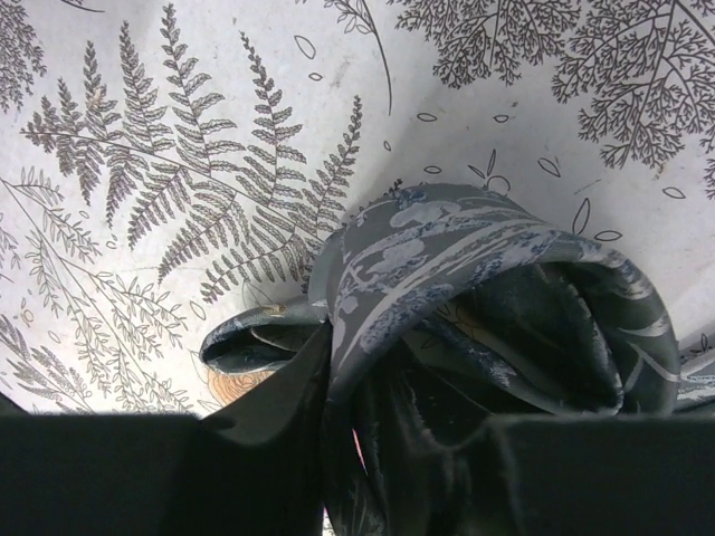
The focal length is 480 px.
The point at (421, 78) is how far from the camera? 141 mm
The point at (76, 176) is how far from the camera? 195 mm
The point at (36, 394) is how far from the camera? 251 mm
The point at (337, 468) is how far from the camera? 99 mm
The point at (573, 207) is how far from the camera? 139 mm
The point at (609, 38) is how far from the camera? 123 mm
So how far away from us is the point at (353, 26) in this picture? 142 mm
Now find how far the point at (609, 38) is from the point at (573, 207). 44 mm
